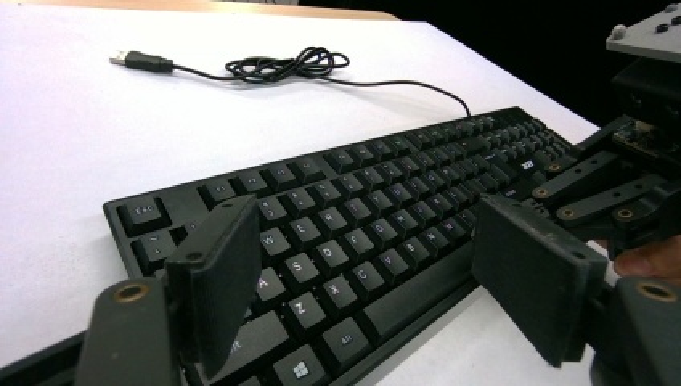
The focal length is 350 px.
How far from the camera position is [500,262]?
3.51 inches

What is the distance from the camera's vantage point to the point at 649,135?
0.178 m

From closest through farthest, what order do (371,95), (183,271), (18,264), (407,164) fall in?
(183,271)
(18,264)
(407,164)
(371,95)

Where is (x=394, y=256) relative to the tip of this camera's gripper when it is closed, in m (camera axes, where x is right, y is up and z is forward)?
(0.020, -0.027, 0.077)

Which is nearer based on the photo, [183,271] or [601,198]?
[183,271]

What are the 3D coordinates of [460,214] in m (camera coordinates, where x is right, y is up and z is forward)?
(0.080, -0.014, 0.234)

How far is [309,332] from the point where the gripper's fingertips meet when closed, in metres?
0.068

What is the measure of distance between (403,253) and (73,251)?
166 mm

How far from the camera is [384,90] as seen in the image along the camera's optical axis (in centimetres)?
38.4

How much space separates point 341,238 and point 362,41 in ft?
1.217

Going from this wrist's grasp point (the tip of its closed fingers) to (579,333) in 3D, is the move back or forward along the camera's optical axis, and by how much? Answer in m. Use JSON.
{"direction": "back", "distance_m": 0.044}

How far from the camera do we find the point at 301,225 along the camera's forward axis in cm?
18.5

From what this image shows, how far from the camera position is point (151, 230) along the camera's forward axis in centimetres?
16.4

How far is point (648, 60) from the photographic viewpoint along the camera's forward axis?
16.4 centimetres

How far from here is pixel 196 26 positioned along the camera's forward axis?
0.369 m

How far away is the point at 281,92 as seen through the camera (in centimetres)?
32.0

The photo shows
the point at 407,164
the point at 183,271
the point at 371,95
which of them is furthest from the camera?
the point at 371,95

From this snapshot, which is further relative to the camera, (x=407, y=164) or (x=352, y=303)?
(x=407, y=164)

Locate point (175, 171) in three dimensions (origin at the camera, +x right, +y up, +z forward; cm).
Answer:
(-10.3, 1.4, 21.6)

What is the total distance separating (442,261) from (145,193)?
16.4 cm

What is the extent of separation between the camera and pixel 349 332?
15.4 centimetres

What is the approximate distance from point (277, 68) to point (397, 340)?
269 mm

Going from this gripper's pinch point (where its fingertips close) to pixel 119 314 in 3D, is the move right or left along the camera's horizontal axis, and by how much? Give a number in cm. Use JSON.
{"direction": "left", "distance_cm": 4.8}

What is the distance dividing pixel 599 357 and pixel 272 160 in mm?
217

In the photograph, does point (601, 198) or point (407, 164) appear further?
point (407, 164)

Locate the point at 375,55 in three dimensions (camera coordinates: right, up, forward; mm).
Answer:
(45, 179, 452)

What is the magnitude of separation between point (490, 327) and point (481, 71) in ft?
1.464
